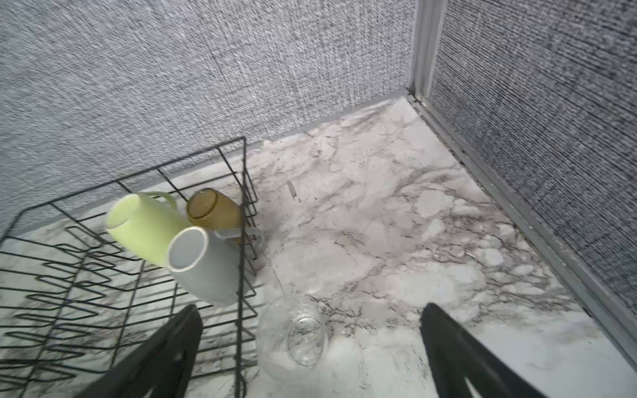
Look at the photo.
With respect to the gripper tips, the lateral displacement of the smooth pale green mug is 22.8 centimeters left.
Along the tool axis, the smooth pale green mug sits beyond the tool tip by 20.2 centimeters.
